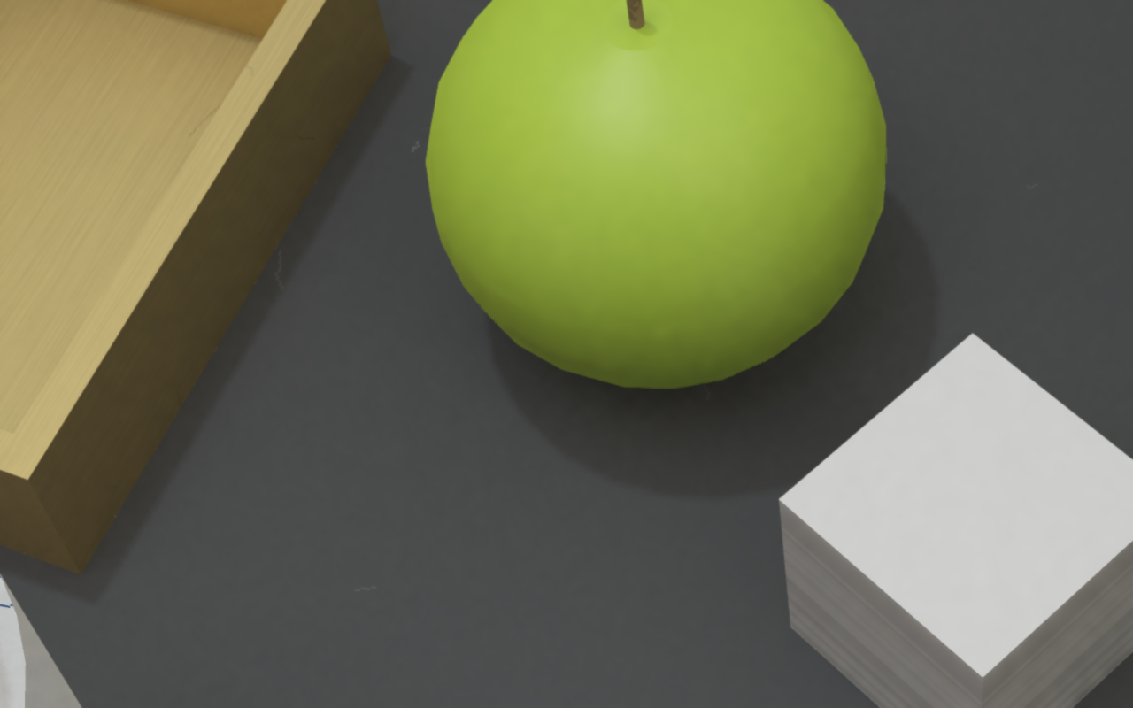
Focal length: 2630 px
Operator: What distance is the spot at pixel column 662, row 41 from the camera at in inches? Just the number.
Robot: 16.7
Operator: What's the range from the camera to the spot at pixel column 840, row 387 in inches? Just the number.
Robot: 18.5
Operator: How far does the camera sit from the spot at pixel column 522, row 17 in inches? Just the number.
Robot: 17.2
